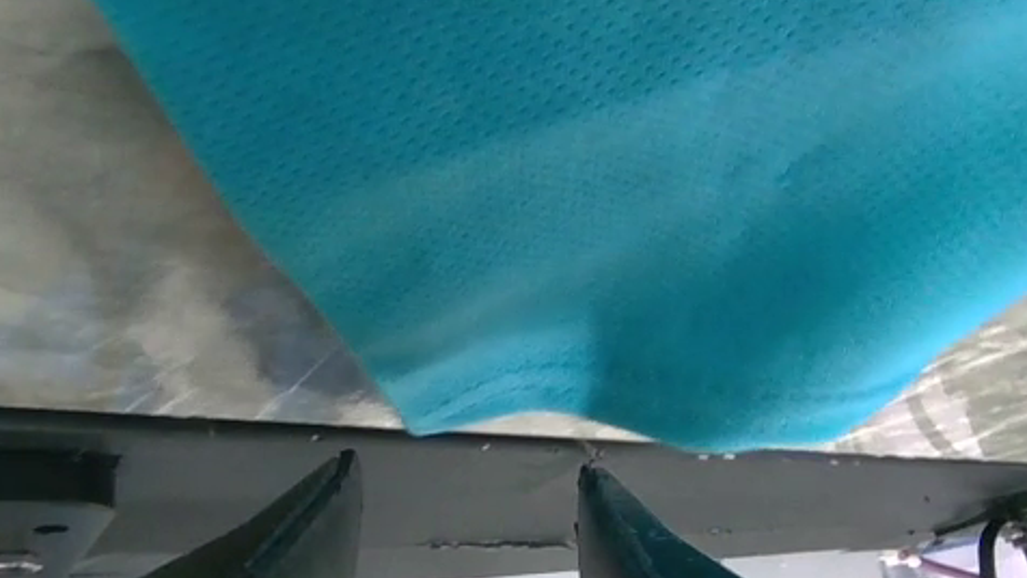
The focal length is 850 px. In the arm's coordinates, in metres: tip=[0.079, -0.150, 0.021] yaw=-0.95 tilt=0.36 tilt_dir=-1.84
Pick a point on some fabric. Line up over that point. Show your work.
Fabric: pixel (665, 147)
Spot straight below the gripper: (456, 421)
Offset right in the picture ≈ 0.028 m
Offset up in the picture ≈ 0.065 m
Picture right, in the arm's axes = (cos(yaw), sin(yaw)) = (cos(-0.95), sin(-0.95)) = (0.582, -0.813)
Picture up, in the arm's axes = (-sin(yaw), cos(yaw)) = (0.813, 0.582)
Move = offset right · picture right + offset up · picture up = 0.028 · (0.582, -0.813) + 0.065 · (0.813, 0.582) = (0.069, 0.015) m
New position = tip + move = (0.079, -0.150) + (0.069, 0.015) = (0.148, -0.135) m
Length of the move = √(0.069² + 0.015²) = 0.071 m
Lined up to begin with (within 0.02 m)? 0.071 ≥ 0.02, so no
